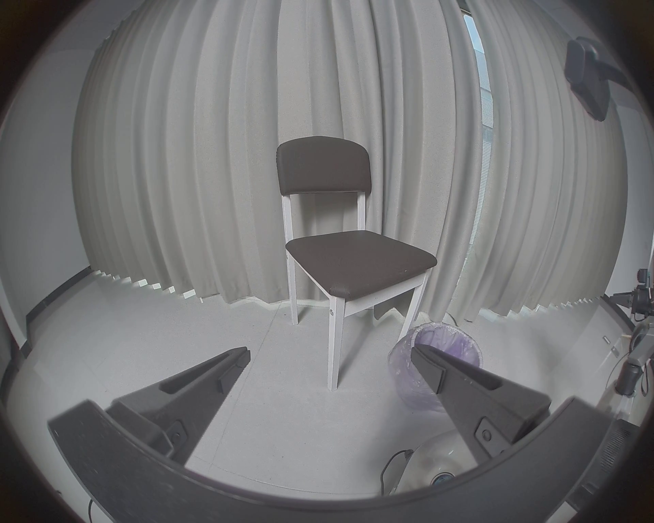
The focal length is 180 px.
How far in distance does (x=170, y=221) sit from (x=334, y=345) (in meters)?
1.038

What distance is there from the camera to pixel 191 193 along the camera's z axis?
0.703 metres

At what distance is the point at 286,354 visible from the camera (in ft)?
2.195

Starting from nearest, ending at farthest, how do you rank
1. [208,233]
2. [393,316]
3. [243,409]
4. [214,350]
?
[243,409]
[214,350]
[208,233]
[393,316]

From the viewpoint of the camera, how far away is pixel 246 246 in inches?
32.37

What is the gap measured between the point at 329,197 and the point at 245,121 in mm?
481

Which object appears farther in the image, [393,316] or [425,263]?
[393,316]

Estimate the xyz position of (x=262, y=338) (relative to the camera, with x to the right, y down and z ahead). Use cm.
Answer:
(-28.4, 34.3, 73.7)

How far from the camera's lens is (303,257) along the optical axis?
472 millimetres

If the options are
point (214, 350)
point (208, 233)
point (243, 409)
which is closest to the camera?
point (243, 409)

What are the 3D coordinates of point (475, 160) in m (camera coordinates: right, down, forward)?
(0.565, -0.385, 0.481)

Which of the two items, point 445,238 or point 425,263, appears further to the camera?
point 445,238

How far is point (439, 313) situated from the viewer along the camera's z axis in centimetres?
78.2

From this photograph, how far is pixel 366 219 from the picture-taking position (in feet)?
2.546

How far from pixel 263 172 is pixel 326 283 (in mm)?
571

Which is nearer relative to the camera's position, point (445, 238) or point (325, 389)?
point (325, 389)

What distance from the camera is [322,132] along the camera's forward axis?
62.0cm

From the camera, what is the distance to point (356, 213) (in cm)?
79.1

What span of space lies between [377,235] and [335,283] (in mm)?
365

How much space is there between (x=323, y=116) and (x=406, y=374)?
3.143 feet

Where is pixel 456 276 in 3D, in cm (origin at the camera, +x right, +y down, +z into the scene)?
(59.0, 6.4, 68.2)

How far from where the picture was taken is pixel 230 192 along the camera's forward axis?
28.82 inches

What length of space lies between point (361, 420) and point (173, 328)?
963 mm
